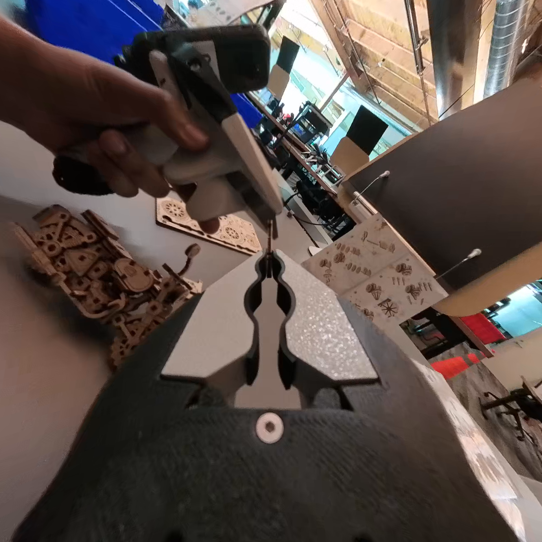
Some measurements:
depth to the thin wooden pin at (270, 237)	6.3 in
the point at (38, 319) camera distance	5.3 in
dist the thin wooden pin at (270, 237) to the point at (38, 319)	5.8 in
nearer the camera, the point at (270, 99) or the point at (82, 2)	the point at (82, 2)
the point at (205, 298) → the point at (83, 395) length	4.0 in
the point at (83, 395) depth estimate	4.9 in
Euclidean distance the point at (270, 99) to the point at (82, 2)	132.9 in
